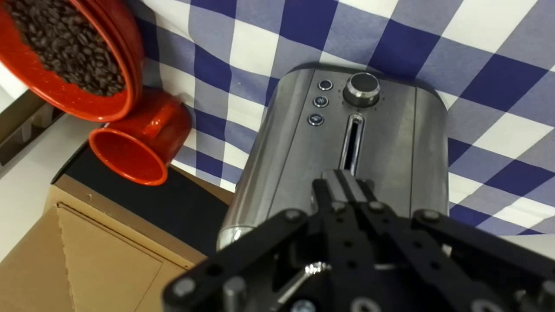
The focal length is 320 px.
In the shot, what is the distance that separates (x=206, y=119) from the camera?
1.280ft

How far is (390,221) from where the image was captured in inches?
4.68

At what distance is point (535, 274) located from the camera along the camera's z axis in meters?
0.09

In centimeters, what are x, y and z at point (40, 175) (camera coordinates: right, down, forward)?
(-73.0, 5.8, 98.0)

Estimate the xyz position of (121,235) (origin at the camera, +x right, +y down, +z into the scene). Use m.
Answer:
(-0.379, 0.191, 0.767)

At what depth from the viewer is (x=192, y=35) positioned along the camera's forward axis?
302mm

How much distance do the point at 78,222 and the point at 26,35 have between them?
545 mm

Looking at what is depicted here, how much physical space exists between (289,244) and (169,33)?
27.4cm

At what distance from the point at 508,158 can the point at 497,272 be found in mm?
249

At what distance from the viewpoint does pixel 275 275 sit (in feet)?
0.37

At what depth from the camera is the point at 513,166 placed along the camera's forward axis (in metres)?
0.30

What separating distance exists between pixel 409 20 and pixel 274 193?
16.2cm

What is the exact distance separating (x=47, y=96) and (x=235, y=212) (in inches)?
10.75

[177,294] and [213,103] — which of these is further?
[213,103]

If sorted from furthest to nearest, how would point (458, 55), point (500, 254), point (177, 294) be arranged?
point (458, 55), point (500, 254), point (177, 294)

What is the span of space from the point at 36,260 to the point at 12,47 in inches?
21.42

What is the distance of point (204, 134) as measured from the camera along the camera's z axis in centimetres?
41.5

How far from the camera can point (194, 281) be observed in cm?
8.6

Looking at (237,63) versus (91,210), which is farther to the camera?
(91,210)

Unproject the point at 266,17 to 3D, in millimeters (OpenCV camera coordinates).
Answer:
(-10, -117, 268)

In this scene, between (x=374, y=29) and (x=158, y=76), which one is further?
(x=158, y=76)

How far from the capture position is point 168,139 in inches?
13.95

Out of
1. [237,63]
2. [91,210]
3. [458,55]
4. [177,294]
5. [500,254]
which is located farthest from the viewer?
[91,210]
